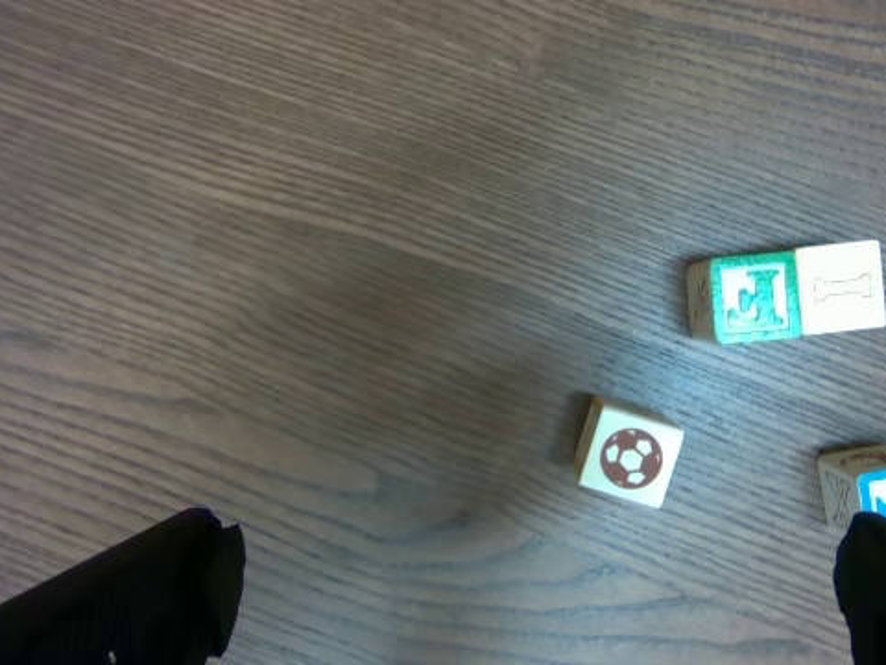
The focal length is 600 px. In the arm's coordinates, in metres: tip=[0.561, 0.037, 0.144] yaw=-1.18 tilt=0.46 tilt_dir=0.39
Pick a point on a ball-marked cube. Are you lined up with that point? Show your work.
Ball-marked cube: pixel (628, 451)
Going straight down, the gripper lands at: (513, 418)
Offset right in the image ≈ 0.040 m
Offset up in the image ≈ -0.007 m
Image right, in the arm's axes = (cos(yaw), sin(yaw)) = (cos(-1.18), sin(-1.18)) = (0.381, -0.925)
Image up, in the arm's axes = (-sin(yaw), cos(yaw)) = (0.925, 0.381)
Move = offset right · image right + offset up · image up = 0.040 · (0.381, -0.925) + (-0.007) · (0.925, 0.381) = (0.009, -0.040) m
Target = tip + move = (0.561, 0.037) + (0.009, -0.040) = (0.570, -0.003) m
Distance to move = √(0.009² + (-0.040)²) = 0.041 m
Lined up (within 0.02 m)? 0.041 ≥ 0.02, so no
